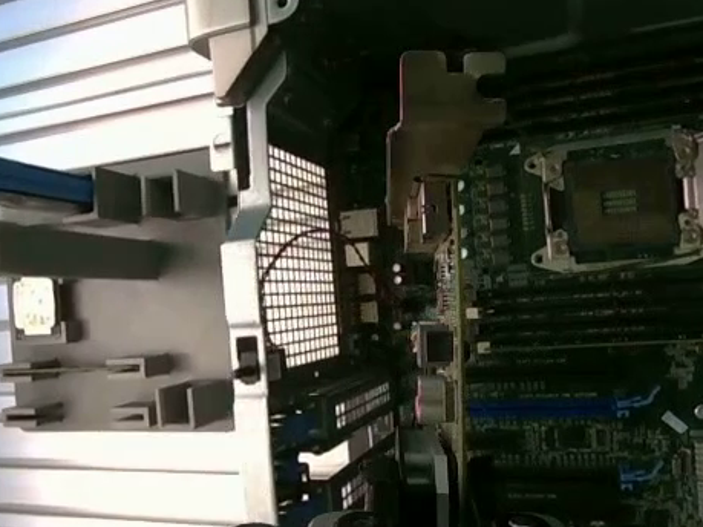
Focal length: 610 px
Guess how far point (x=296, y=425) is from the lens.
28.2 centimetres
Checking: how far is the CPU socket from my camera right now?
33.4 centimetres
